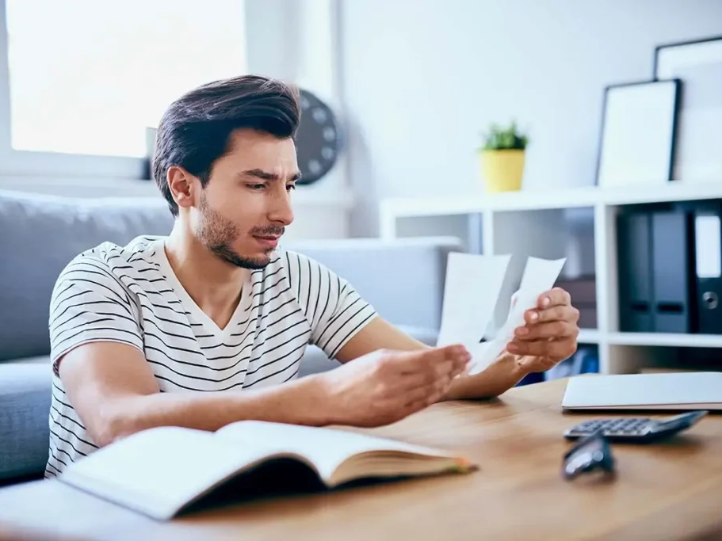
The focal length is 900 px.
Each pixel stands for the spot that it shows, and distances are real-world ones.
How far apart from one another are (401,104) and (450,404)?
2.19 meters

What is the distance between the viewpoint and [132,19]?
297 centimetres

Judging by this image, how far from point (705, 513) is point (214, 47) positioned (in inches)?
110

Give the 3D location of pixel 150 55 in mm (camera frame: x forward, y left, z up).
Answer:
(3020, 706, 725)

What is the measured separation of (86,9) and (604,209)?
169cm

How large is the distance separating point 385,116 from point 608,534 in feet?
9.32

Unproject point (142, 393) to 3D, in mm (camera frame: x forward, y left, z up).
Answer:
(1096, 267, -150)

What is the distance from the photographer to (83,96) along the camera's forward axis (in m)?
2.80

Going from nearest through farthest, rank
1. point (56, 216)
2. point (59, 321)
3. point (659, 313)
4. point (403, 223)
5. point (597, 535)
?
point (597, 535), point (59, 321), point (56, 216), point (659, 313), point (403, 223)

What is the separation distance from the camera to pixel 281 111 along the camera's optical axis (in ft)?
4.70

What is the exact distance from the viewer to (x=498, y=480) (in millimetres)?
819

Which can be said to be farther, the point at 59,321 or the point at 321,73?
the point at 321,73

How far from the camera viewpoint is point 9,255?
192 cm

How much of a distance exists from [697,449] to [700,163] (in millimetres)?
1848

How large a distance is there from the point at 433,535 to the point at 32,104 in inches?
92.1

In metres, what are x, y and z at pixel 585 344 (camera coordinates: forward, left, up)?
(2.62, -0.65, -0.21)

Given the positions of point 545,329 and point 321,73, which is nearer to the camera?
point 545,329

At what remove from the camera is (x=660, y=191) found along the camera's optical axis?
2.35 meters

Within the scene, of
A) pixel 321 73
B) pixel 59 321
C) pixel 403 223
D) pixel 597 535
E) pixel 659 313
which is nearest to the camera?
pixel 597 535

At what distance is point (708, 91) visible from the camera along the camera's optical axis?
2.63 metres

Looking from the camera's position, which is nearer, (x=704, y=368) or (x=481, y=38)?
(x=704, y=368)

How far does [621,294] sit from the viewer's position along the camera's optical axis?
8.23 feet

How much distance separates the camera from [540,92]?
298 centimetres
